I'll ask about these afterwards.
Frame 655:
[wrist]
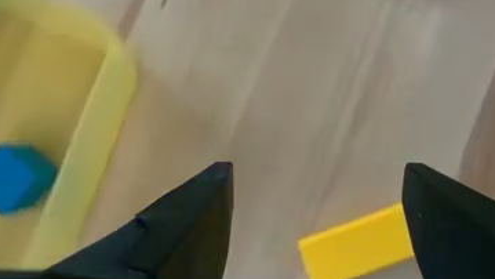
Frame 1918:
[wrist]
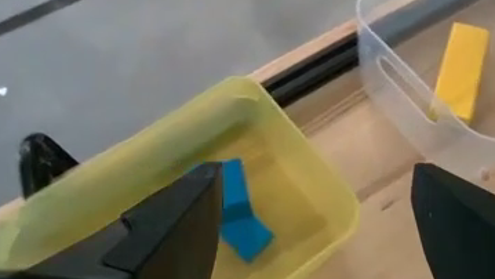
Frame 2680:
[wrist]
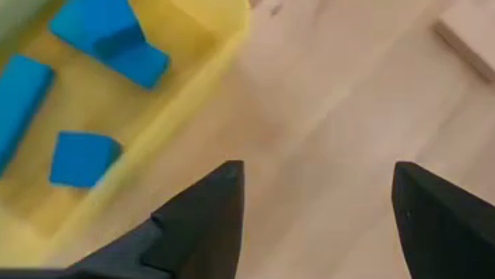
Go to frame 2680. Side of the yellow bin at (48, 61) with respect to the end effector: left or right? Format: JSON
{"estimate": "left"}
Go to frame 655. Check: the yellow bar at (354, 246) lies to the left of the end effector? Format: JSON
{"estimate": false}
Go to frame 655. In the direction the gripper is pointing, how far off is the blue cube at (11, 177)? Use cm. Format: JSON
{"estimate_cm": 12.2}
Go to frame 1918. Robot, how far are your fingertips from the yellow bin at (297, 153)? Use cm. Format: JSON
{"estimate_cm": 18.1}
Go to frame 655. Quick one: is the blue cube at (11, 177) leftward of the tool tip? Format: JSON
{"estimate": true}
